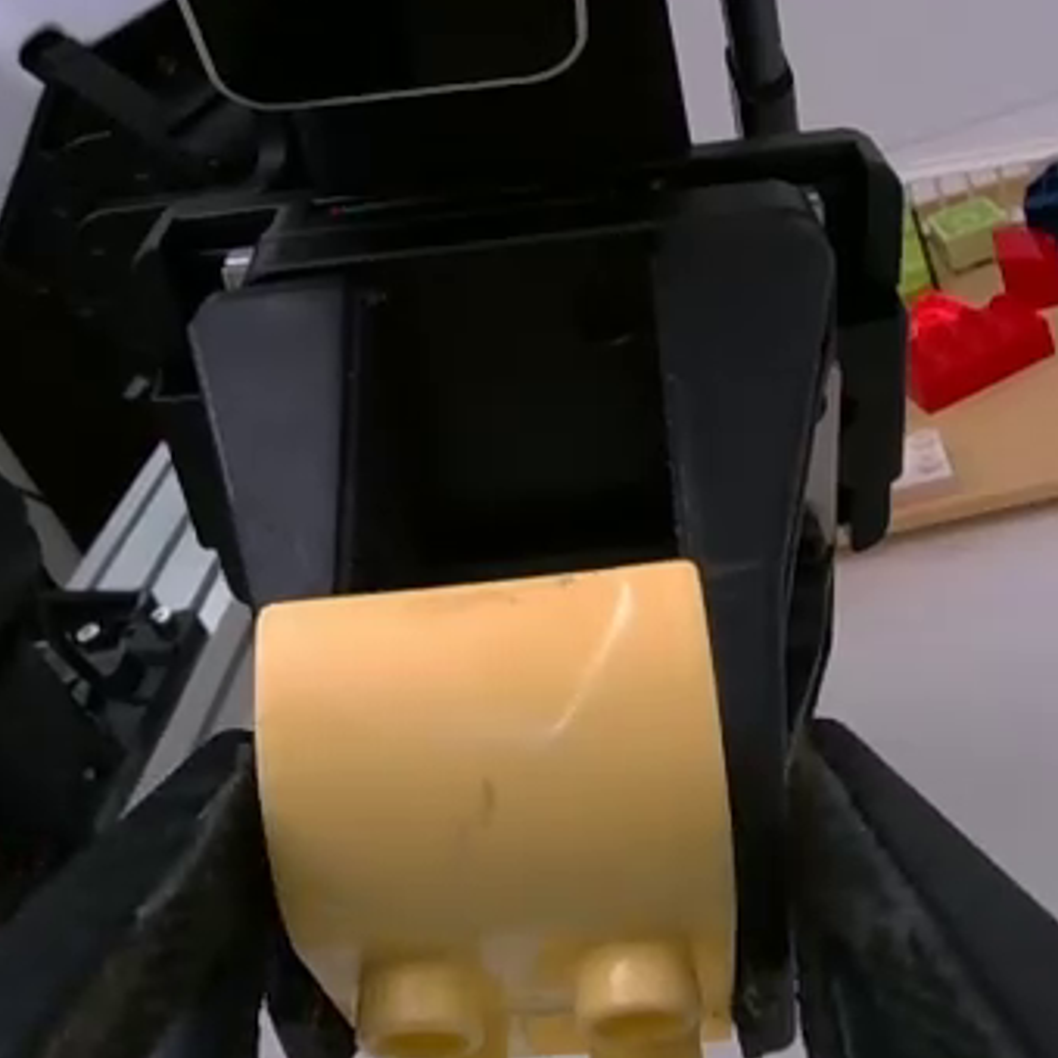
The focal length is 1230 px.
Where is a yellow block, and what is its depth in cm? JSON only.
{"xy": [490, 760], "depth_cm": 8.7}
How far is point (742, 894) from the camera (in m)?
0.10
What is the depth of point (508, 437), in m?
0.16
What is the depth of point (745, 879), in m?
0.10
